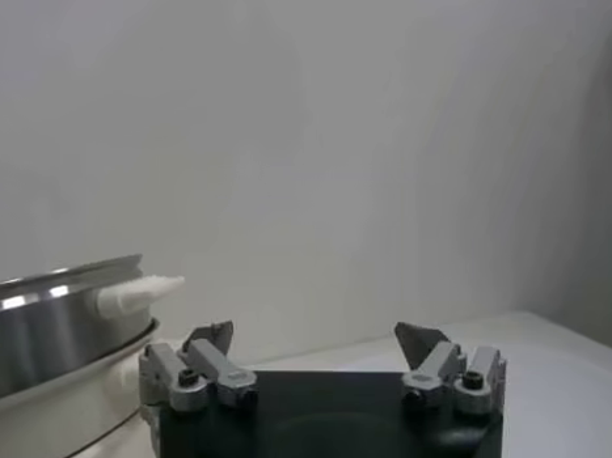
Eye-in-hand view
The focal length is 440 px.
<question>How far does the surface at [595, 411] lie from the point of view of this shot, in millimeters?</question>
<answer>377 millimeters.</answer>
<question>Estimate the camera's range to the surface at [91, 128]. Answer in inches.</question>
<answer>26.2 inches.</answer>
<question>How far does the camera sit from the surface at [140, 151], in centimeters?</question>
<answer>66.9 centimeters.</answer>
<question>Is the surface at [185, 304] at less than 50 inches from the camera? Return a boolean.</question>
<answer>True</answer>
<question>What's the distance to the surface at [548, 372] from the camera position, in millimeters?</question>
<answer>465 millimeters.</answer>
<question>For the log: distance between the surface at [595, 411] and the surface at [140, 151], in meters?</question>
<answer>0.648 meters.</answer>
